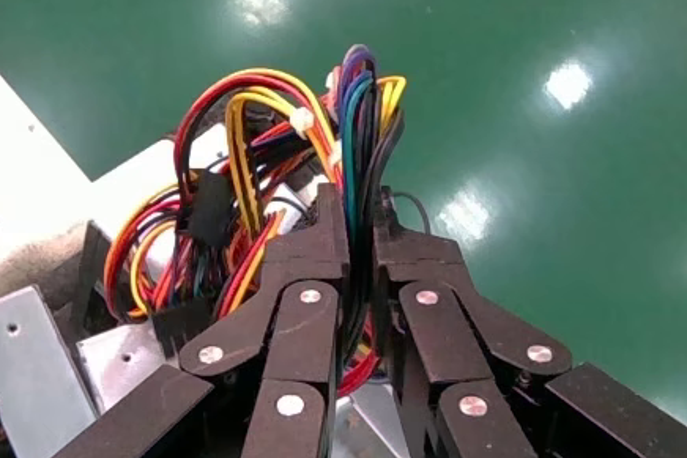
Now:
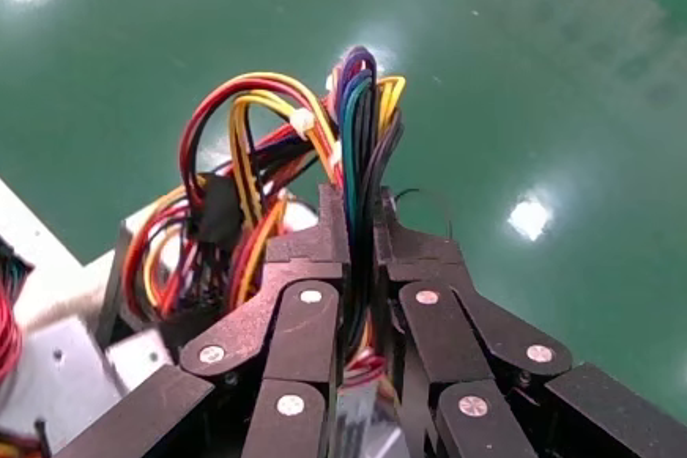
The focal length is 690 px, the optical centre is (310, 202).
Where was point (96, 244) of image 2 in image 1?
[113, 100]
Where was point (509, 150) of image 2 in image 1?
[551, 22]
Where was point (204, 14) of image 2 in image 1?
out of view
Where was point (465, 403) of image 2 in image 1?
on the gripper
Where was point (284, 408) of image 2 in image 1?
on the gripper
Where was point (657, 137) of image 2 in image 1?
out of view
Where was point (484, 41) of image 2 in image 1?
out of view
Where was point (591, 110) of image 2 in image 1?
out of view
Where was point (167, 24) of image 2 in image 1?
out of view
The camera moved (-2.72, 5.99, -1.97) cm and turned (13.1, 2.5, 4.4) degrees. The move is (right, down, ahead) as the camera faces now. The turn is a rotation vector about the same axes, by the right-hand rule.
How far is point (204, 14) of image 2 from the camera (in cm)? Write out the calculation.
In image 1: out of view, so can't triangulate
Depth: about 204.4 cm
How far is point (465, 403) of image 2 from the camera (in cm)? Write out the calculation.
In image 1: it moves with the camera, so can't triangulate
Depth: about 9.0 cm
